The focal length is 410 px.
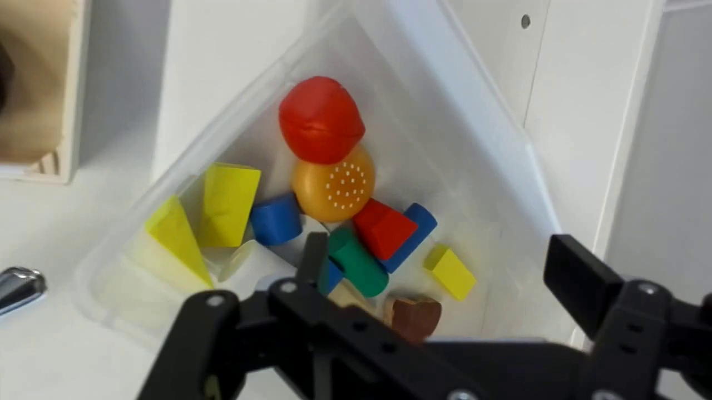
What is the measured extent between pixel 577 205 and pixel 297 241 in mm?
270

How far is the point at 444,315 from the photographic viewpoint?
437 millimetres

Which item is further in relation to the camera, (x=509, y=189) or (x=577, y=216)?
(x=509, y=189)

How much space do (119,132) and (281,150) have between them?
106mm

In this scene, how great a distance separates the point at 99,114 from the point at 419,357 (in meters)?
0.249

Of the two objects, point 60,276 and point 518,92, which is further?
point 518,92

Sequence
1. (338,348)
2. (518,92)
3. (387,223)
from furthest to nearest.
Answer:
(518,92)
(387,223)
(338,348)

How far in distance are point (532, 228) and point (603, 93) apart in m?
0.163

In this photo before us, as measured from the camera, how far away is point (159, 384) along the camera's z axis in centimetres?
8.0

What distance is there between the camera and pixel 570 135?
404 mm

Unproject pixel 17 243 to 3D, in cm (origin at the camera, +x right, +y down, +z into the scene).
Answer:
(-19.8, 2.5, 23.7)

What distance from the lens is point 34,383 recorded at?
0.256m

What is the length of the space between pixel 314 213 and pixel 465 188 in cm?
18.1

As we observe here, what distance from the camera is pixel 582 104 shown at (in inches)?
15.66

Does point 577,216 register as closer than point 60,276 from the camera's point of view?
No

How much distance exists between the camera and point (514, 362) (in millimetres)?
89

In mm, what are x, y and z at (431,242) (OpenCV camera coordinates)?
(73, 42, 408)

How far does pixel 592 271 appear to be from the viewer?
0.129 metres

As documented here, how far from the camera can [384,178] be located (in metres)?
0.364

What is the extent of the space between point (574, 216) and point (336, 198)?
24.0 centimetres

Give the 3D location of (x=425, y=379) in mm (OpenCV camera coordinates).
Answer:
(12, 32, 73)

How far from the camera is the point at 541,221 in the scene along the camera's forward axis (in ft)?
1.532

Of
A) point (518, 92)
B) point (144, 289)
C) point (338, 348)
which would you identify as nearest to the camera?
point (338, 348)
